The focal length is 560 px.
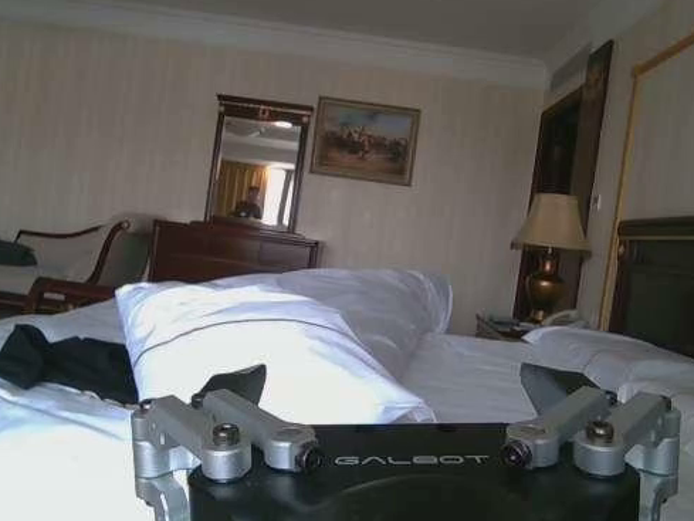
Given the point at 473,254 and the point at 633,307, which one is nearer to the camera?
the point at 633,307

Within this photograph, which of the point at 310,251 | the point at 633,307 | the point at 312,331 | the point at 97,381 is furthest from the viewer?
the point at 310,251

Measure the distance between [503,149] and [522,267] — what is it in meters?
0.922

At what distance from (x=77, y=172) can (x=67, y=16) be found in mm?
1198

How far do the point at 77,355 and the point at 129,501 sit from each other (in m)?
0.424

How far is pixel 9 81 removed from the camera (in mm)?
4312

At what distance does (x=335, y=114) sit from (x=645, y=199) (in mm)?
2448

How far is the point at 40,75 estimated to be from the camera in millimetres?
4308

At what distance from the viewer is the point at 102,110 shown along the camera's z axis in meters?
4.316

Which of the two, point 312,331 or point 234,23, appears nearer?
point 312,331

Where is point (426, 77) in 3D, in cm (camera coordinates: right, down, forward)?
(61.3, -141.5, 426.5)

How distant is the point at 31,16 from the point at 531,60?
3854mm

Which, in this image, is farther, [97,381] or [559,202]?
[559,202]

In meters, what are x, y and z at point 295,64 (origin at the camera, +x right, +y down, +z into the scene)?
(-0.392, -1.509, 4.279)

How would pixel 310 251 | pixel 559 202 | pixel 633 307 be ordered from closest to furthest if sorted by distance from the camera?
pixel 633 307
pixel 559 202
pixel 310 251

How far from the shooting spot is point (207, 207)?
14.107 feet

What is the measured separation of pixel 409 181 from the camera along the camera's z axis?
4301 mm

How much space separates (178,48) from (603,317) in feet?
11.670

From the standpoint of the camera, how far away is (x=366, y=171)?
14.114 ft

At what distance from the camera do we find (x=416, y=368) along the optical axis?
173.3 centimetres

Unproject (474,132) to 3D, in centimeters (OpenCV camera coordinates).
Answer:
(98.8, -99.0, 427.8)

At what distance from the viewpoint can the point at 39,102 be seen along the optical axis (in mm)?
4317

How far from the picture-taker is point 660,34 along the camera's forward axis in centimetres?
254.8
